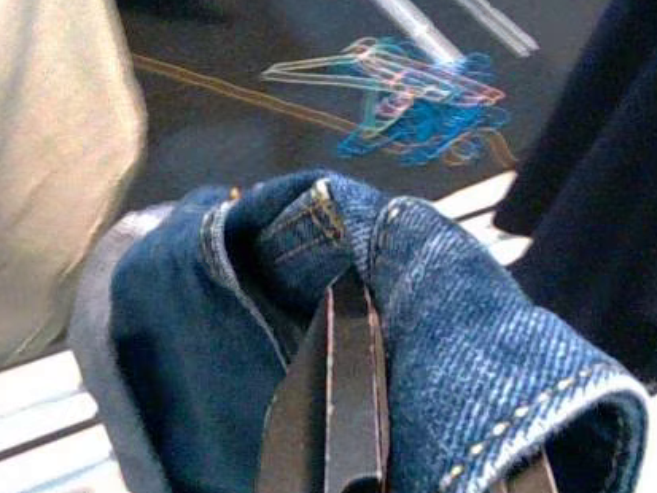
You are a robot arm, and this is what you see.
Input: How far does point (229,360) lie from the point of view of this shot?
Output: I'd say 0.138 metres.
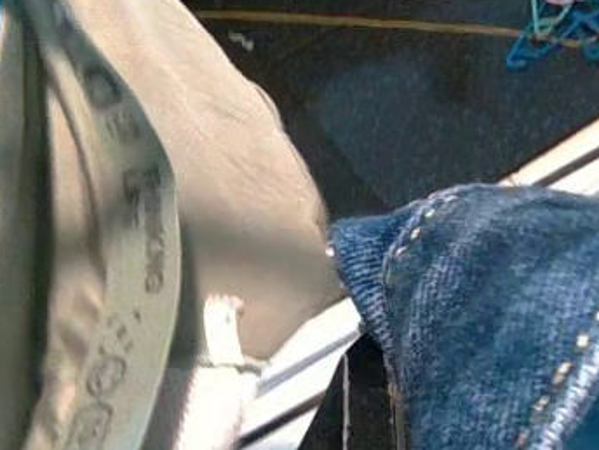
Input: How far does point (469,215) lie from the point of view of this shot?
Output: I'd say 0.093 metres.
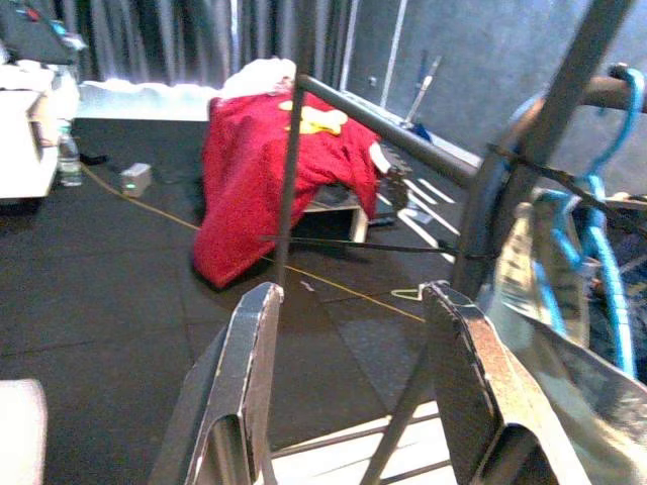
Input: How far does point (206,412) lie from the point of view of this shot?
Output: I'd say 0.068 metres.
